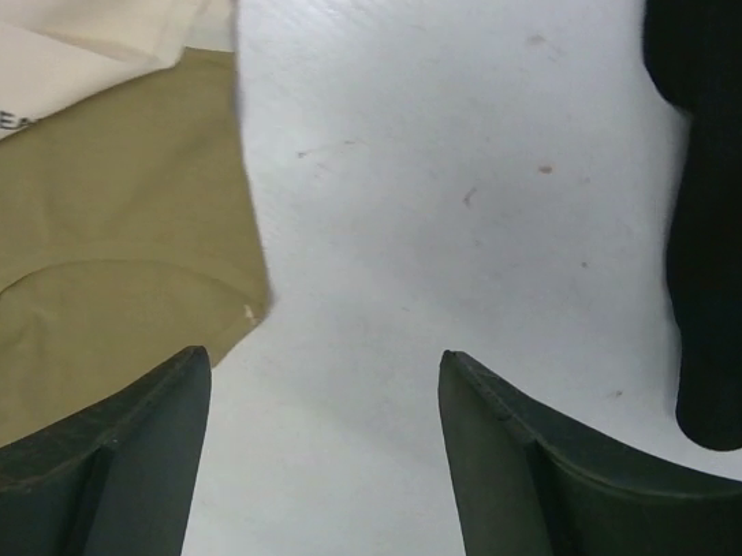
Q: To move the fabric at (107,275) toward the frame edge it is already nearest, should the wrist yaw left or right?
A: Right
Q: If arms enter from the left and right edges of the photo and the nearer arm always does the grasp, should the right arm take the fabric at (107,275)?
A: No
